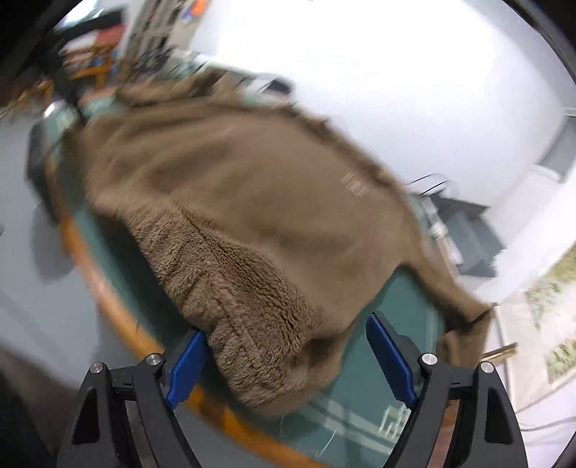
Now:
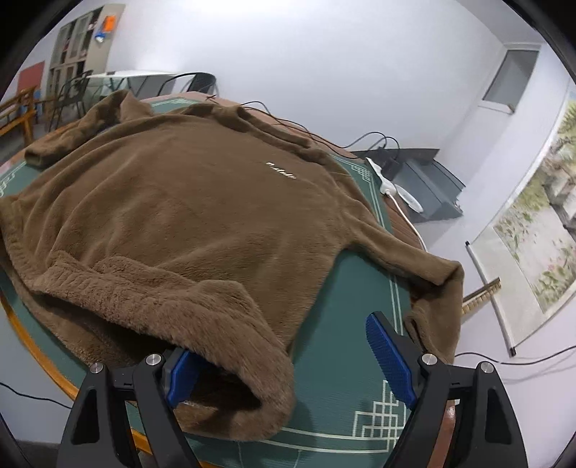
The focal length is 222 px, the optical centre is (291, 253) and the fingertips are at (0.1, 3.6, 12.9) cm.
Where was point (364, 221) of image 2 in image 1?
[419, 249]
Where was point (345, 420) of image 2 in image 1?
[376, 419]
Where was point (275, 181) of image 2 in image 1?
[350, 192]
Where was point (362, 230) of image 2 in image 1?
[418, 256]
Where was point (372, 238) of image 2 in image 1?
[425, 265]
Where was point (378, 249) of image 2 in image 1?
[428, 275]
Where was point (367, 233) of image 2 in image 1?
[421, 259]
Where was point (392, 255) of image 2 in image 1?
[438, 284]
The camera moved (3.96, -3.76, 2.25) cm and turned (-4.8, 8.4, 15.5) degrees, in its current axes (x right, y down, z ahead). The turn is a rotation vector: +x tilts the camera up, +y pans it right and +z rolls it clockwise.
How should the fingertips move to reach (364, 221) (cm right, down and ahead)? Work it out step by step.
Match in image 1: (419, 249)
Lens distortion: too large to triangulate
Depth by eye ≈ 33.8 cm
Right of the camera ≈ 11.6 cm
Down from the camera ≈ -5.0 cm
Offset = (right, down, depth) − fingertips = (11.6, -5.0, 33.8) − (0.1, 3.6, 12.9) = (11.5, -8.6, 20.9) cm
Would closing now pinch that exact spot? no
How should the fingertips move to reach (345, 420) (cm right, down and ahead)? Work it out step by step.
Match in image 1: (376, 419)
Lens distortion: too large to triangulate
Depth by eye ≈ 14.8 cm
Right of the camera ≈ 4.7 cm
Down from the camera ≈ 14.5 cm
Offset = (right, down, depth) − fingertips = (4.7, 14.5, 14.8) − (0.1, 3.6, 12.9) = (4.6, 10.9, 1.9) cm
Would closing now pinch that exact spot? no
